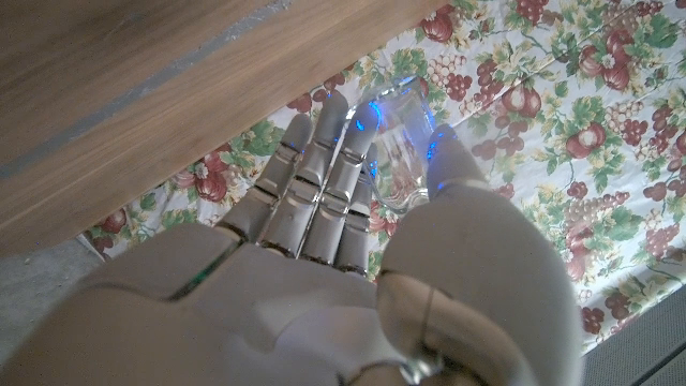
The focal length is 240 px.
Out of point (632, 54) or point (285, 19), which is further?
point (632, 54)

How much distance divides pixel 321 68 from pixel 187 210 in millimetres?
389

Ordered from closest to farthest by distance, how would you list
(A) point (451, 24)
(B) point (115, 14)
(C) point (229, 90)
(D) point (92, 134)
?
(B) point (115, 14) → (D) point (92, 134) → (C) point (229, 90) → (A) point (451, 24)

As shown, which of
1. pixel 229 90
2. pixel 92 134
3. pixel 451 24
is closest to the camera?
pixel 92 134

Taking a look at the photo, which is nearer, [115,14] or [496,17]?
[115,14]

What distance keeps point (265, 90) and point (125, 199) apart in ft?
1.127

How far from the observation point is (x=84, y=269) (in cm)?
49.8

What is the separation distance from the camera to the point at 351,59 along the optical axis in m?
0.486

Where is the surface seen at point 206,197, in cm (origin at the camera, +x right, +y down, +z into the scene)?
(-30.1, -0.7, 51.2)

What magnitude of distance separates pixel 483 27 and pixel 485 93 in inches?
5.31

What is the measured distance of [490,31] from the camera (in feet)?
1.744

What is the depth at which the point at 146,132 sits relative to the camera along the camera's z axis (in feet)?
1.027

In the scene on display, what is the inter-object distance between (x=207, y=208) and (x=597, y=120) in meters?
0.887

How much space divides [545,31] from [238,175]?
740 mm

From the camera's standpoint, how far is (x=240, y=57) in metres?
0.288

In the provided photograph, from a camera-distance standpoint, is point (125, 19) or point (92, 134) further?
point (92, 134)

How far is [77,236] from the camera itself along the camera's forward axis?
500 mm

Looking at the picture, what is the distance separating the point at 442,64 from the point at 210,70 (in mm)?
465

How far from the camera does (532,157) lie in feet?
1.781

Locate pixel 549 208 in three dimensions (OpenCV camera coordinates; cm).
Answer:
(46.5, 1.5, 55.2)

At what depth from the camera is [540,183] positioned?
547 millimetres

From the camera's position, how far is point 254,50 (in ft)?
0.960

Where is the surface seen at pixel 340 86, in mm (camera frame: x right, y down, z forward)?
(-15, -229, 518)
